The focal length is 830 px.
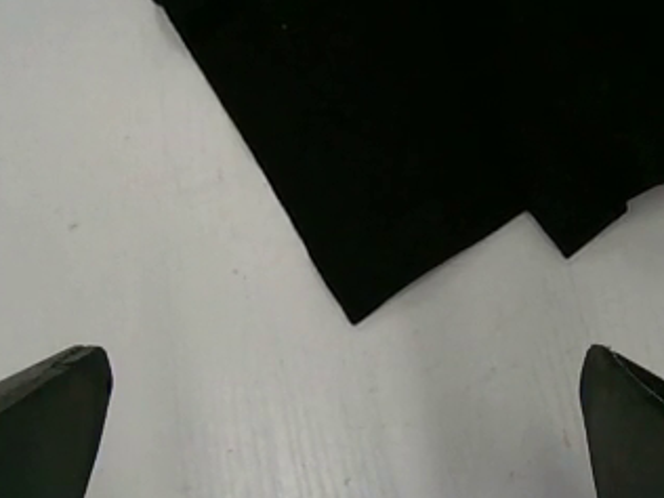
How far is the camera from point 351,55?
316mm

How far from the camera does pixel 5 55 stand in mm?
364

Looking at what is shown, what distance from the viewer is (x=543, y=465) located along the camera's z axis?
10.40 inches

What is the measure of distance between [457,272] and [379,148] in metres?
0.054

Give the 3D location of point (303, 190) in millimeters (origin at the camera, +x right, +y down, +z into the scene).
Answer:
(-10, -22, 309)

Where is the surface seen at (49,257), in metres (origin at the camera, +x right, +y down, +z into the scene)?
(-0.111, 0.004, 0.331)

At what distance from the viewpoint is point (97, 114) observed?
34.4 centimetres

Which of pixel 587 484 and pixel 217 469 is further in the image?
pixel 217 469

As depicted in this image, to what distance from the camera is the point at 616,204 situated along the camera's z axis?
0.274 metres

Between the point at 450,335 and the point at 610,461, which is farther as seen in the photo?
the point at 450,335

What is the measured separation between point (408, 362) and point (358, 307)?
0.027 meters

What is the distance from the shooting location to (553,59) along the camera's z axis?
0.280 meters

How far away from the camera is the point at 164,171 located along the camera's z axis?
32.9cm

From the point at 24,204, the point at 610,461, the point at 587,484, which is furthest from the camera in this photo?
the point at 24,204

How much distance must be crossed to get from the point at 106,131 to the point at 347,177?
106 millimetres

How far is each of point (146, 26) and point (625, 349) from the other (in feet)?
0.756

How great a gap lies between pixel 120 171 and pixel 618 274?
7.67 inches

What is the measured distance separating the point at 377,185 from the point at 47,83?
154 mm

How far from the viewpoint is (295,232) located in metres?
0.308

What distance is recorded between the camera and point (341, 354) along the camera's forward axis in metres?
0.291

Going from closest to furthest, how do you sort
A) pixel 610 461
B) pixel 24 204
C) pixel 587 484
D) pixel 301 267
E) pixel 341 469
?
pixel 610 461, pixel 587 484, pixel 341 469, pixel 301 267, pixel 24 204

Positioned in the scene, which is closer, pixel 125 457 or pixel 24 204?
pixel 125 457

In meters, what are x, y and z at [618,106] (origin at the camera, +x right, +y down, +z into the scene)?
(0.096, -0.048, 0.272)
